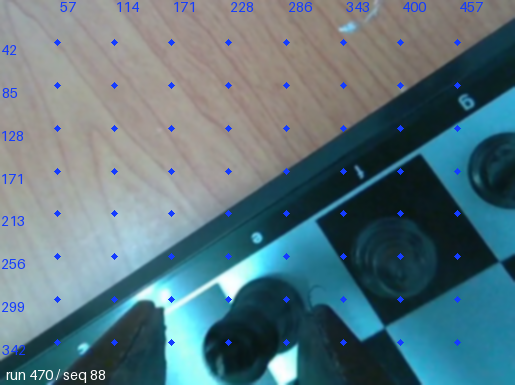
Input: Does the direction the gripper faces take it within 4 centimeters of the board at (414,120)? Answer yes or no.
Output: no
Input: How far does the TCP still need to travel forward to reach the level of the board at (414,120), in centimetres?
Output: 4 centimeters
